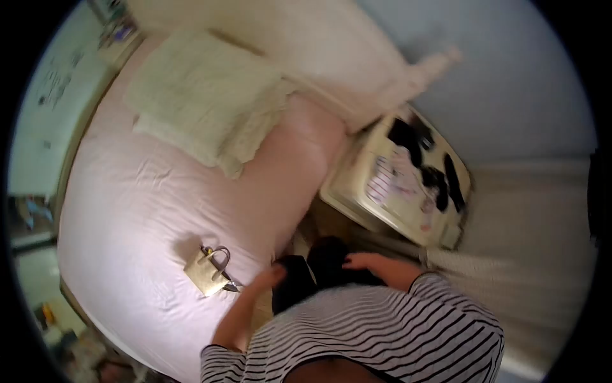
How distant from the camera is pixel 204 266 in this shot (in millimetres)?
719

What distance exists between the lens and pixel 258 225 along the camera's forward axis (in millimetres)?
836

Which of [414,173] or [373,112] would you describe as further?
[373,112]

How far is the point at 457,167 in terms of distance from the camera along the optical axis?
0.662 meters

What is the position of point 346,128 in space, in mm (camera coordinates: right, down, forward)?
(197, -330, 875)

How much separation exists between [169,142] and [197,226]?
0.406 metres

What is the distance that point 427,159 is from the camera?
62.4 centimetres

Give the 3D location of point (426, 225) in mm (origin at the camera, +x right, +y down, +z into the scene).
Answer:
(453, 104, 624)

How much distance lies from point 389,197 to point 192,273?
83.6cm

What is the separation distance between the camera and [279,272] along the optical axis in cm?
52.4

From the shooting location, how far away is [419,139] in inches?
24.10

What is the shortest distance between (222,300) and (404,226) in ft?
2.820

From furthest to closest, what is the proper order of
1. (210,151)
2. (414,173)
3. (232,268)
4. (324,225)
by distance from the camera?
1. (324,225)
2. (232,268)
3. (210,151)
4. (414,173)

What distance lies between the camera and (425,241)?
2.030ft

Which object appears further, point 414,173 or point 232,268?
point 232,268

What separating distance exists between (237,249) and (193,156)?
451mm

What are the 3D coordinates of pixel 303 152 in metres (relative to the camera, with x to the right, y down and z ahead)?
(-0.009, -0.201, 0.851)

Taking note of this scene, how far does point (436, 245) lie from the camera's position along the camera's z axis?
62.6cm

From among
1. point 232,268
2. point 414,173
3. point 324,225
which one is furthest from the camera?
point 324,225

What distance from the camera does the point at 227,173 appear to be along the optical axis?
79.6 centimetres

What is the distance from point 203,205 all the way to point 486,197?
1.333 meters

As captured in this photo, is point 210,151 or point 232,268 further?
point 232,268

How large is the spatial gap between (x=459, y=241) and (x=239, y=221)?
0.974 meters
